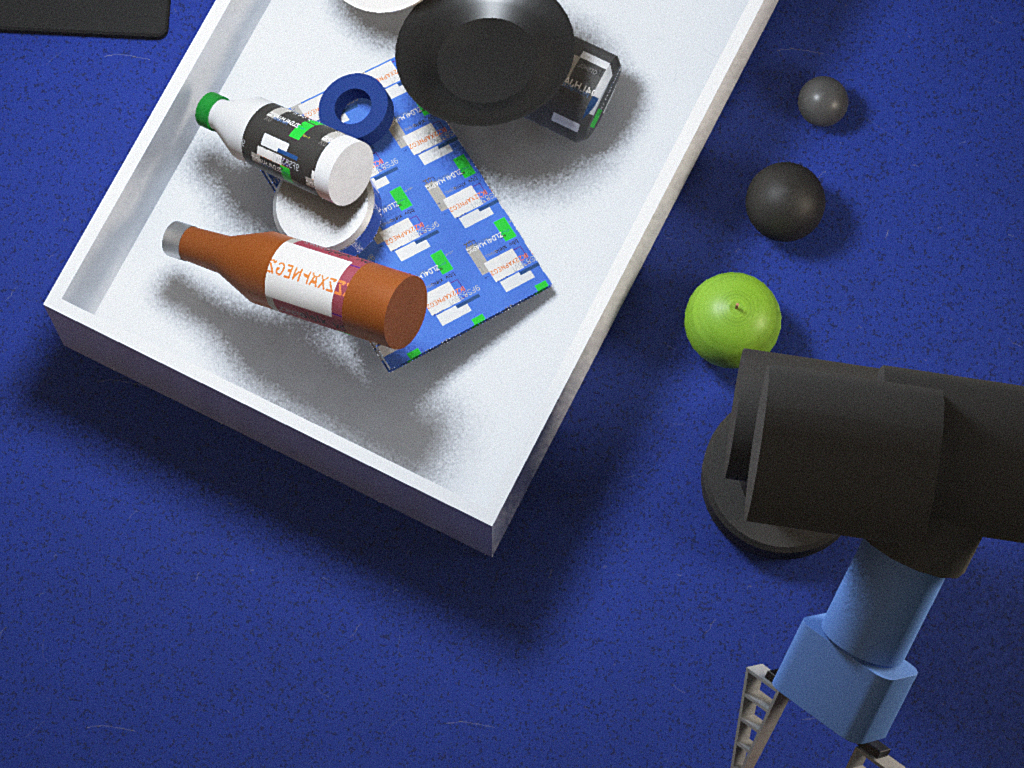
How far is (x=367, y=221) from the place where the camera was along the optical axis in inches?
93.93

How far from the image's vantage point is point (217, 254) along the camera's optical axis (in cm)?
238.3

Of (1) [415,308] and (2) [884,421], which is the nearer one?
(2) [884,421]

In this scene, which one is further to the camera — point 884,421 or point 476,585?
point 476,585

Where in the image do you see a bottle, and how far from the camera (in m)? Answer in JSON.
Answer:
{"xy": [289, 146], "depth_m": 2.351}

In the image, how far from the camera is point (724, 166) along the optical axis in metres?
2.520

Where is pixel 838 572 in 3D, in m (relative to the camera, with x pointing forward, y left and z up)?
(2.430, -0.268, -0.154)

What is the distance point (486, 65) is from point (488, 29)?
0.115 feet

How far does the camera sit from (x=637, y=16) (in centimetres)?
255.1

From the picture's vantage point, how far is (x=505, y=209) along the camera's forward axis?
8.219ft

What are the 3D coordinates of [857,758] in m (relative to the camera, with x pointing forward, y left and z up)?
(1.965, -0.229, -0.248)

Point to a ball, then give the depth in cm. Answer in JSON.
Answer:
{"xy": [785, 201], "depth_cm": 244.4}

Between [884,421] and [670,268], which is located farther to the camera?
[670,268]

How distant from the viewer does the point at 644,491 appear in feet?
8.025

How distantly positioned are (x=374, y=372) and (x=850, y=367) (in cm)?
43.2

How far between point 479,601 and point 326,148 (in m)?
0.392

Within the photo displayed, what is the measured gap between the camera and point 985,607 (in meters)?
2.423

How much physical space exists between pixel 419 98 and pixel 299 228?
14.5cm

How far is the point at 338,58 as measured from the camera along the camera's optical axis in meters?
2.539
